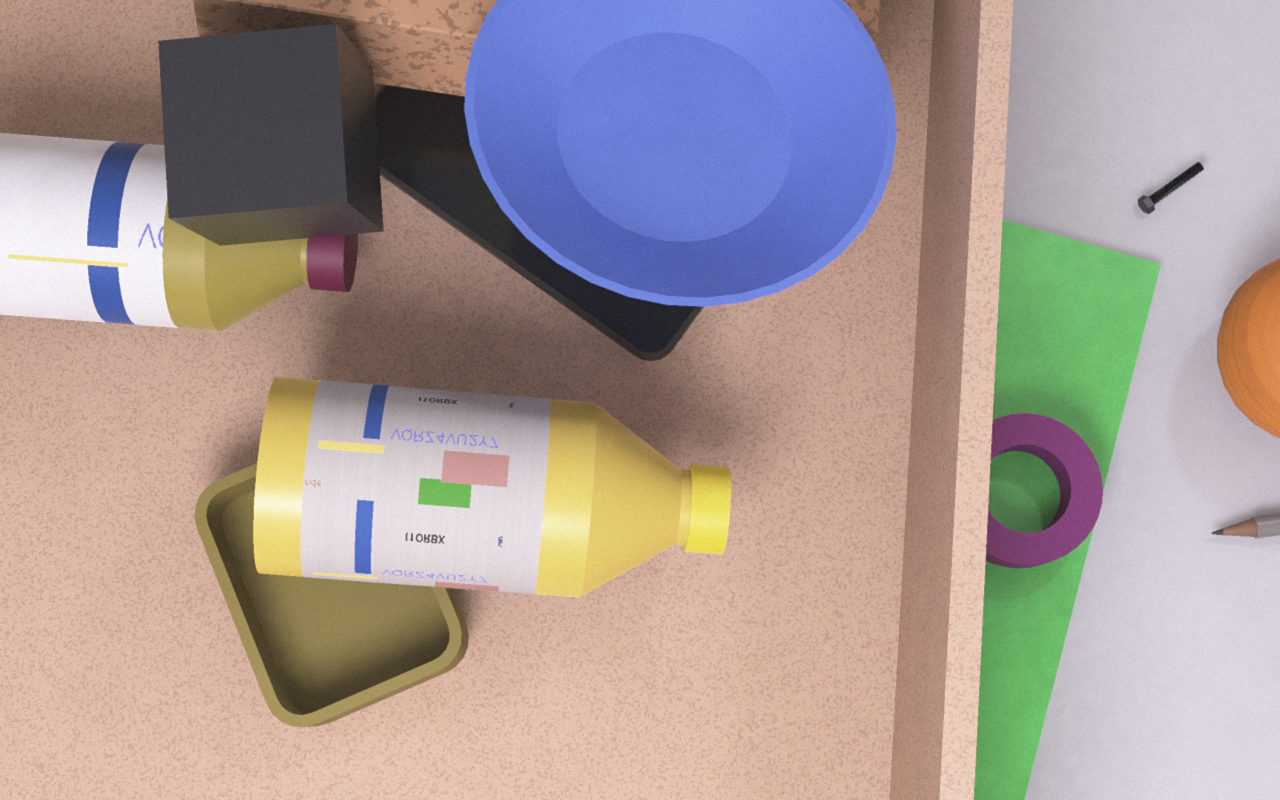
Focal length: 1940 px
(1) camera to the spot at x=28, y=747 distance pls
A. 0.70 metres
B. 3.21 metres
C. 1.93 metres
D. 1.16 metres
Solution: A. 0.70 metres
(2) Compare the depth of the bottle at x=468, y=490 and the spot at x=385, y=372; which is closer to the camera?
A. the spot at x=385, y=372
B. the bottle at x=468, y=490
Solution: B. the bottle at x=468, y=490
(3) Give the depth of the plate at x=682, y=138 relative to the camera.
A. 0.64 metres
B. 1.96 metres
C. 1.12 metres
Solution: A. 0.64 metres
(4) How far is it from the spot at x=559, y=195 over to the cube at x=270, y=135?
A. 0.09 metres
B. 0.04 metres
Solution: A. 0.09 metres
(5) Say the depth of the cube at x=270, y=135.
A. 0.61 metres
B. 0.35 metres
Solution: A. 0.61 metres
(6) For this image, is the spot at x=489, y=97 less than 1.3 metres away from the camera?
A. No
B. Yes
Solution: B. Yes
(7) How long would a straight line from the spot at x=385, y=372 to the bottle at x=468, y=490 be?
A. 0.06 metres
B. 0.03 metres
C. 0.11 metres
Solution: C. 0.11 metres
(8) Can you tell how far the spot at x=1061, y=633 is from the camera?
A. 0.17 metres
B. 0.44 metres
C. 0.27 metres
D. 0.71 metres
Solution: D. 0.71 metres
